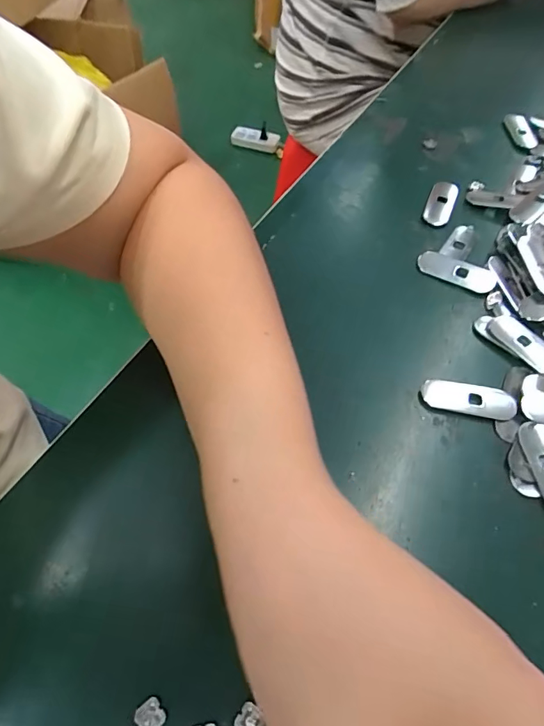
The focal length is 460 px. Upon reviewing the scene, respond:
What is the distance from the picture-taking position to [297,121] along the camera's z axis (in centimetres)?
79.0

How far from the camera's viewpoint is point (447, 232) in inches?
13.10

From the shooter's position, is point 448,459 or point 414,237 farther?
point 414,237

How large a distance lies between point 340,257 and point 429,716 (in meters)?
0.284

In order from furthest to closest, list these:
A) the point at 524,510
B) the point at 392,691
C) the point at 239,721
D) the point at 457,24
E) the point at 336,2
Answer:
the point at 336,2 → the point at 457,24 → the point at 524,510 → the point at 239,721 → the point at 392,691

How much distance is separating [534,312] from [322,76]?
24.05 inches

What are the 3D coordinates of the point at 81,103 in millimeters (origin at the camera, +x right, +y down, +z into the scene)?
(-81, -111, 196)

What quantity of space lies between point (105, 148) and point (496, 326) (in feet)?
0.786

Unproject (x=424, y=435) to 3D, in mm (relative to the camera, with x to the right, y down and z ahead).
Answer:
(84, 40, 252)

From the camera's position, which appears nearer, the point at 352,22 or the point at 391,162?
the point at 391,162

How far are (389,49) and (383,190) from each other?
1.477 ft

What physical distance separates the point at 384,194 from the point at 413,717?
1.101ft

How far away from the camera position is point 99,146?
8.47 inches

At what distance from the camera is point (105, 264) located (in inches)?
9.61

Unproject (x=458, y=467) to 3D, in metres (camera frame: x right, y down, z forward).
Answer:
(0.099, 0.055, 0.243)

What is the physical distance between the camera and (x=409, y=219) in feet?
1.119

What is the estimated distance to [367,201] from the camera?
0.356 m

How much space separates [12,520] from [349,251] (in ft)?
0.882

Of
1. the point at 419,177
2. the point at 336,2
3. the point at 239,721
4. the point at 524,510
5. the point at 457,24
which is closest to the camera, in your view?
the point at 239,721

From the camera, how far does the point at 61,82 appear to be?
197mm

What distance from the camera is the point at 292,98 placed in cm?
77.4

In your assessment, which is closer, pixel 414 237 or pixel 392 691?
pixel 392 691

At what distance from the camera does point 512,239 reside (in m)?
0.311
